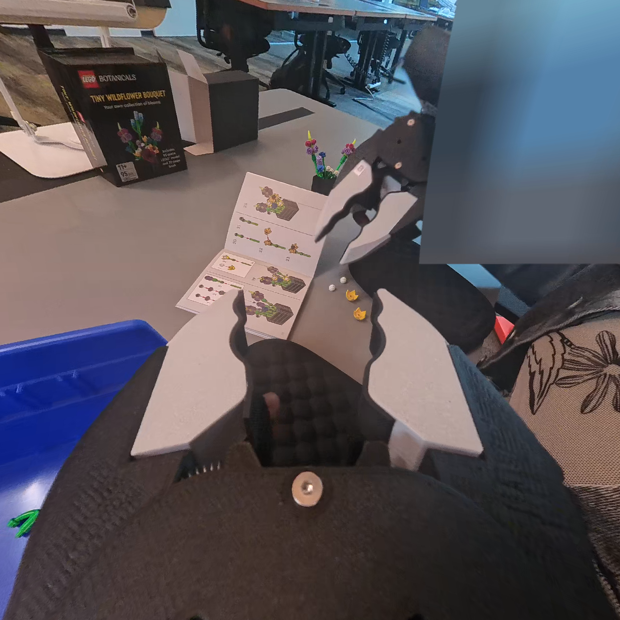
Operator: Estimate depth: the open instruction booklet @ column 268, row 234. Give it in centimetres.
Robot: 32.2
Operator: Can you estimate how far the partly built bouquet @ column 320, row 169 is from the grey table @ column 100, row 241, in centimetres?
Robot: 31.1
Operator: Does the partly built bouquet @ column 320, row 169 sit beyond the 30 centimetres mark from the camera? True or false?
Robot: true
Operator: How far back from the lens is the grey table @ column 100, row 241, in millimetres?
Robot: 305
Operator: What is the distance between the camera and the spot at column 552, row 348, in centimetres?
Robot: 19.8
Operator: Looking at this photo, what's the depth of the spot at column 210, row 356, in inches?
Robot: 3.3
